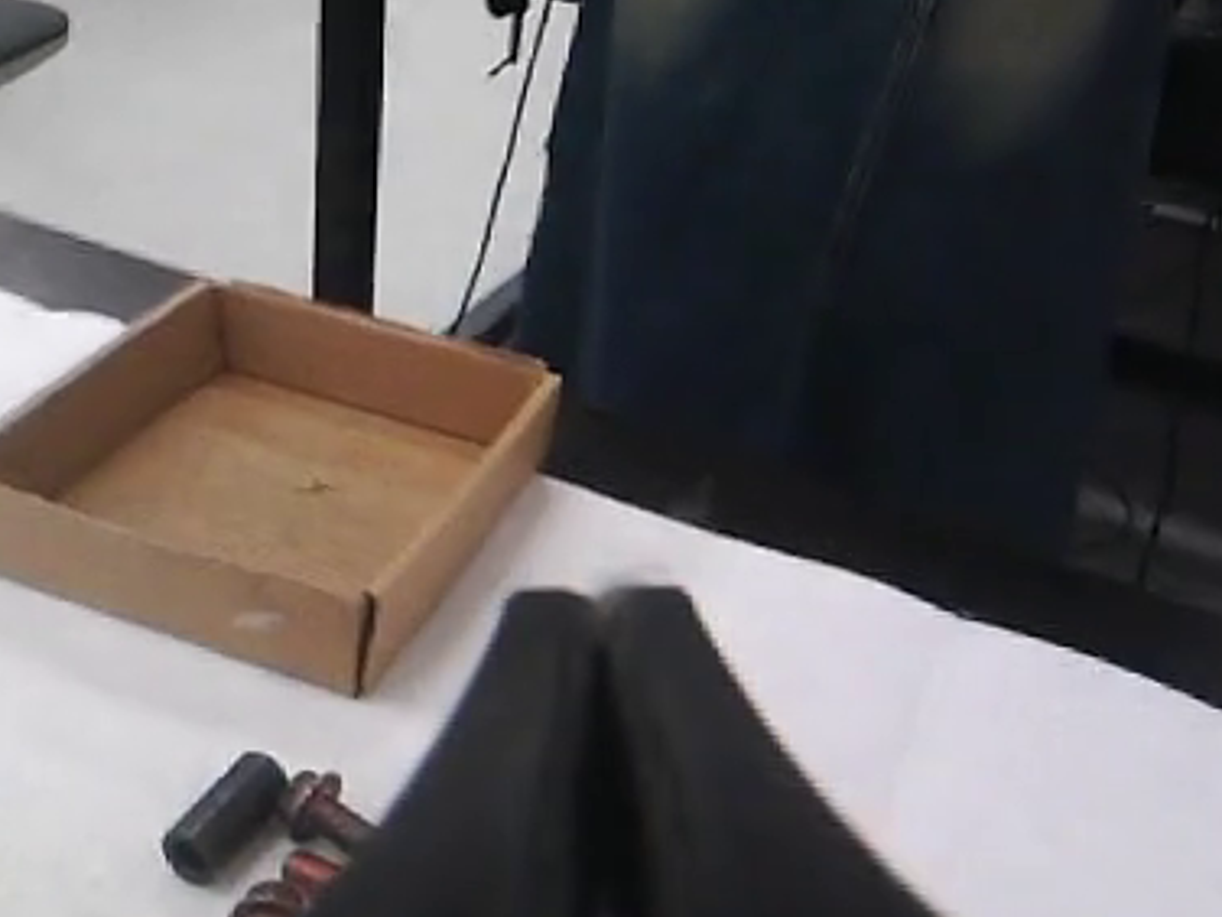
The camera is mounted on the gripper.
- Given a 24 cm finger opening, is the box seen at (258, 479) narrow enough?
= Yes
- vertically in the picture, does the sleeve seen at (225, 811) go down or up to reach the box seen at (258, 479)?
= up
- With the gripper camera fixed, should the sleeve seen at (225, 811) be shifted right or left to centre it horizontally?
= right
